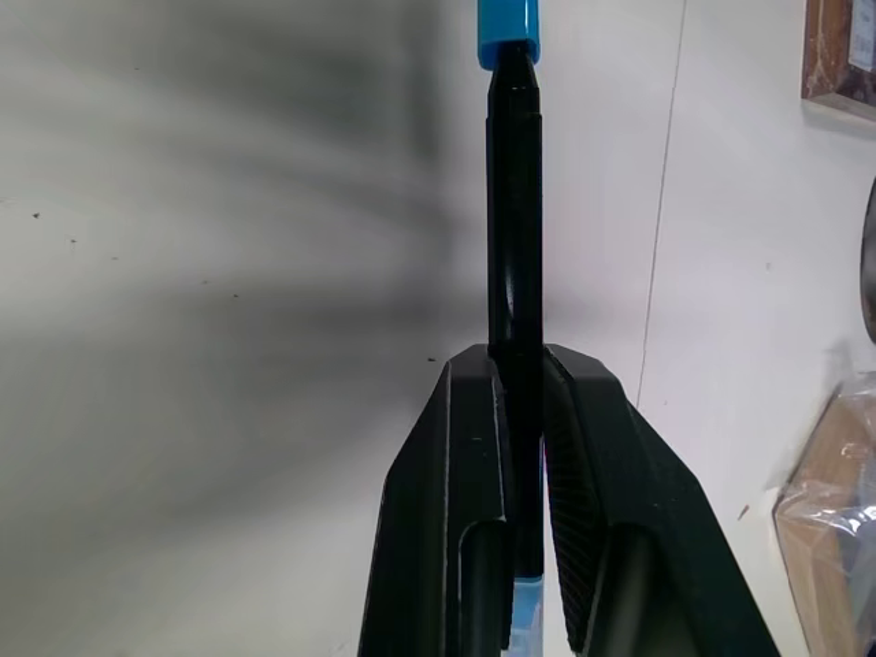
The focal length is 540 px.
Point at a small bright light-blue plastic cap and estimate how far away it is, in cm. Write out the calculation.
Pixel: (507, 21)
Opposite edges: (478, 34), (538, 34)
Span in the image = 538 - 478 = 60 px
Physical span ≈ 1.1 cm
Distance = focal length * physical span / span in the image = 540 * 1.1 / 60 = 9.9 cm
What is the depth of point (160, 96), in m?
0.11
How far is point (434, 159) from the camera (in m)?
0.15
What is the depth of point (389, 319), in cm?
14.7
